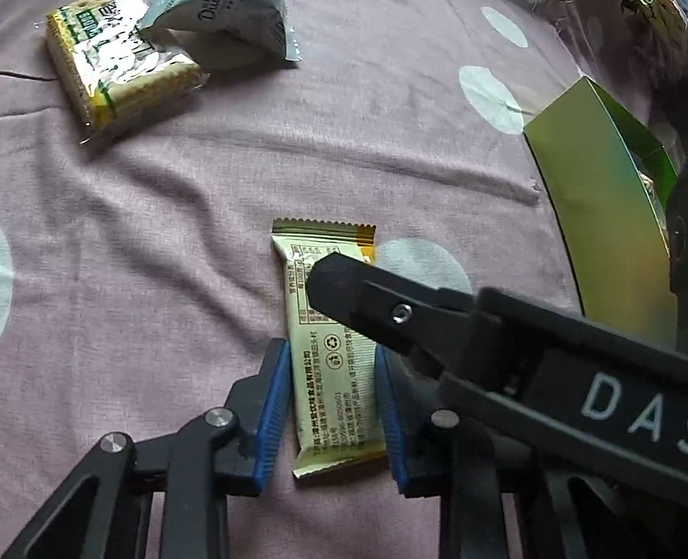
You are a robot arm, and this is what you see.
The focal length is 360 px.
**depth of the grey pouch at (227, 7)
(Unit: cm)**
About 12.9cm from the camera.

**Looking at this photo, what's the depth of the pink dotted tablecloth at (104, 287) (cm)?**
Roughly 10.5cm from the viewpoint.

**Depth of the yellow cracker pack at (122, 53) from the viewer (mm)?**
Maybe 114mm.

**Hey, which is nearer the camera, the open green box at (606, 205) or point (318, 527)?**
The nearer one is point (318, 527).

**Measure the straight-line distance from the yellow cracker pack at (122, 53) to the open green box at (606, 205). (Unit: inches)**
roughly 10.9in

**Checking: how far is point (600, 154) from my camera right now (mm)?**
It's 175mm away.

